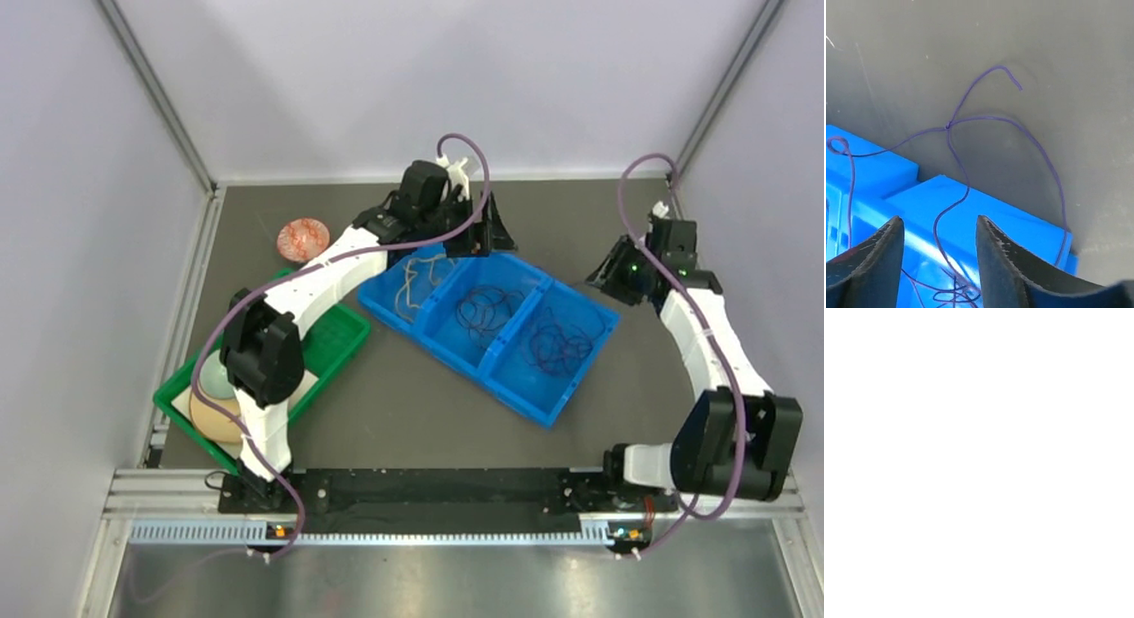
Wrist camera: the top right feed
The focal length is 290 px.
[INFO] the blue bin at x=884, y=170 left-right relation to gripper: left
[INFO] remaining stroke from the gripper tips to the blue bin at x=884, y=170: 94 mm
